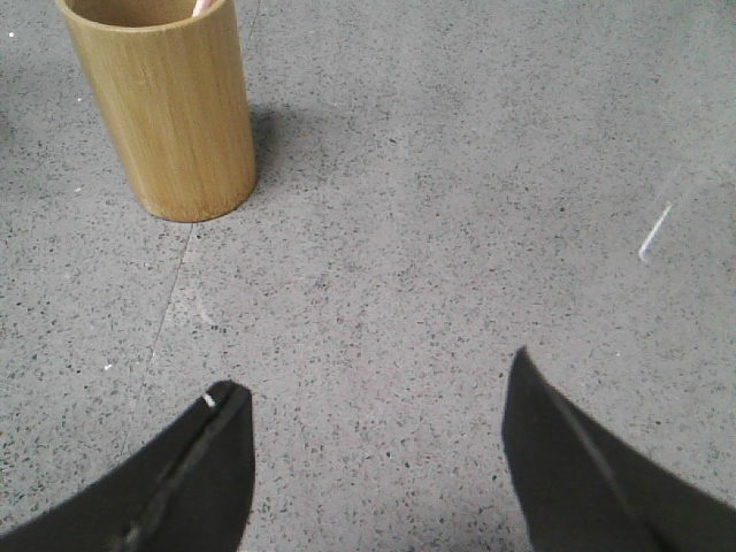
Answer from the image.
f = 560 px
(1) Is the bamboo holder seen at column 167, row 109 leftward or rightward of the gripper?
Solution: left
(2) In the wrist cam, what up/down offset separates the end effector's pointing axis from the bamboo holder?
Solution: up by 4.2 centimeters
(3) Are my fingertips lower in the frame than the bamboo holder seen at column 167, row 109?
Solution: yes
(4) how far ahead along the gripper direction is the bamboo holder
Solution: roughly 19.6 centimeters
